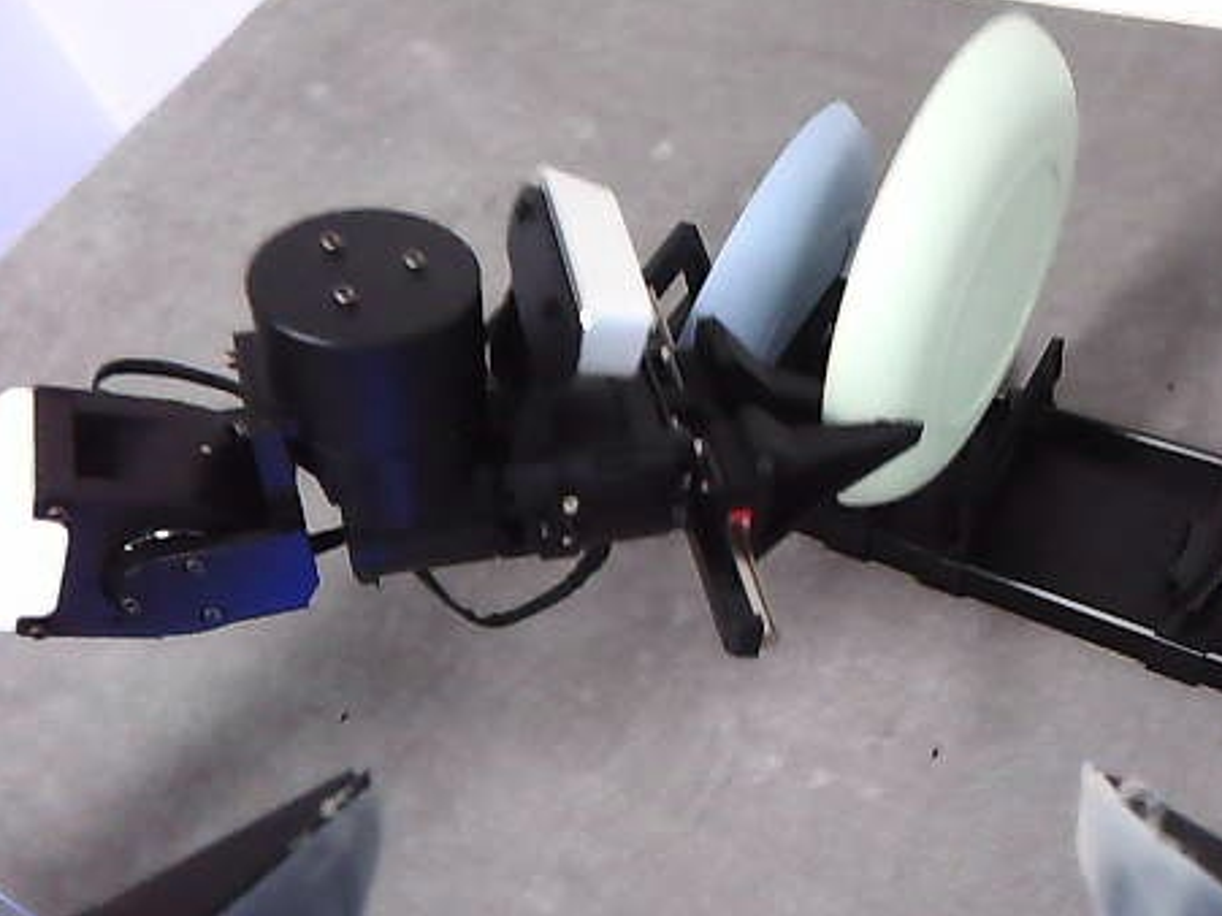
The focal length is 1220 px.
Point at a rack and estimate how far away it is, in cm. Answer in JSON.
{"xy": [1217, 559], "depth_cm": 55.8}
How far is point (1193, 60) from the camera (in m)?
0.768
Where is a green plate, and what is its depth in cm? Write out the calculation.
Pixel: (960, 245)
Edges: (860, 505), (1040, 26)
Size in pixels = sqrt((1040 - 860)**2 + (505 - 26)**2) = 512 px
True size ~ 18.1 cm
Depth = focal length * true size / size in pixels = 1220 * 18.1 / 512 = 43.1 cm
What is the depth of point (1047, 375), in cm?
59.4
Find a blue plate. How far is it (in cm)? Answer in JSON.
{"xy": [789, 234], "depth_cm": 49.8}
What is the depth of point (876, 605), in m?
0.606
